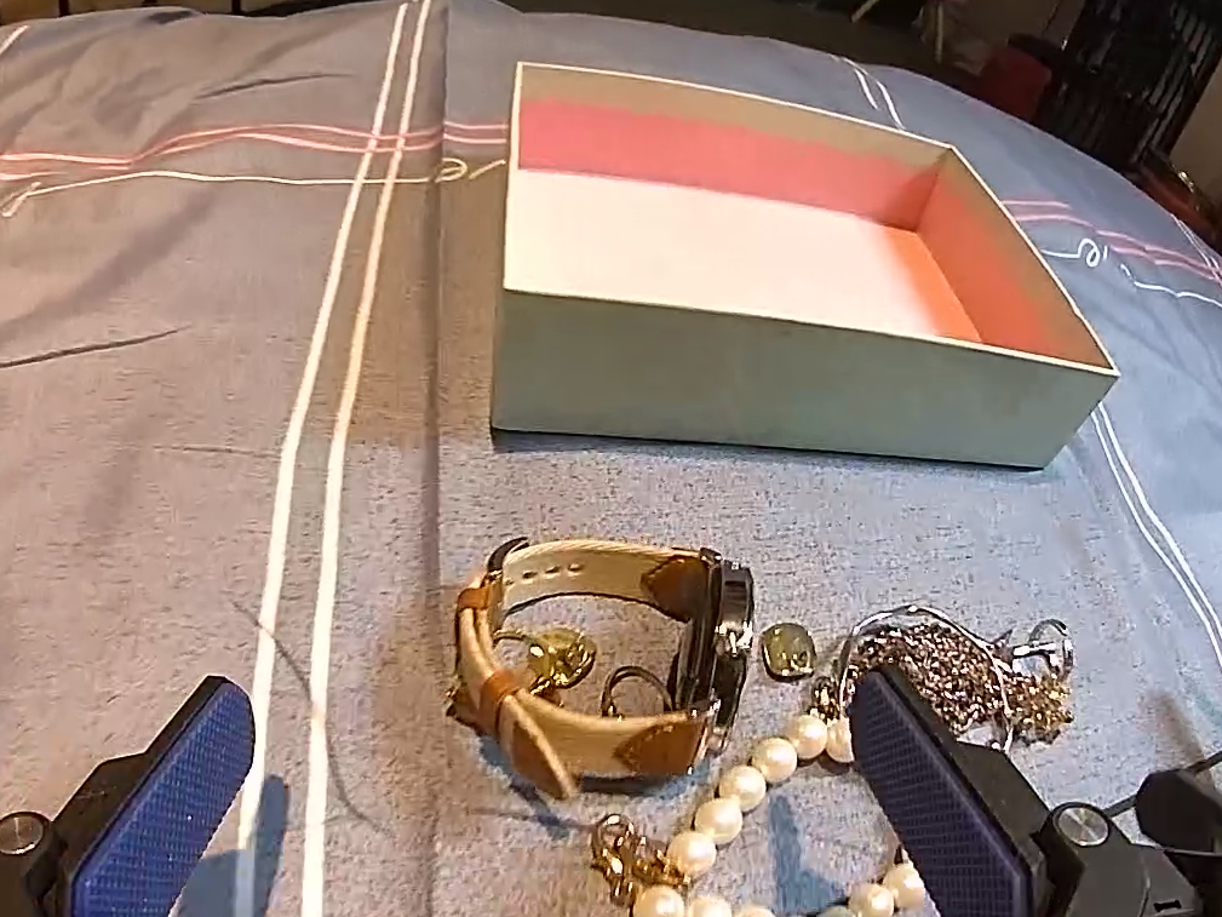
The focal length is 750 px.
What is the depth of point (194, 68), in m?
0.347
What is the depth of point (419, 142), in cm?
31.8
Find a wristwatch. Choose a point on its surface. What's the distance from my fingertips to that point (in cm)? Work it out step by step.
Where the fingertips would meet: at (552, 658), depth ≈ 13.1 cm
Wristwatch: at (551, 744), depth ≈ 13.0 cm
Ahead = object depth - fingertip depth = 13.0 - 13.1 = -0.1 cm
Right of the fingertips ≈ 0.0 cm
Down from the fingertips ≈ 1.7 cm
Distance = sqrt(ahead^2 + right^2 + down^2) = sqrt((-0.1)^2 + 0.0^2 + 1.7^2) = 1.7 cm
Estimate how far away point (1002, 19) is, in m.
2.224
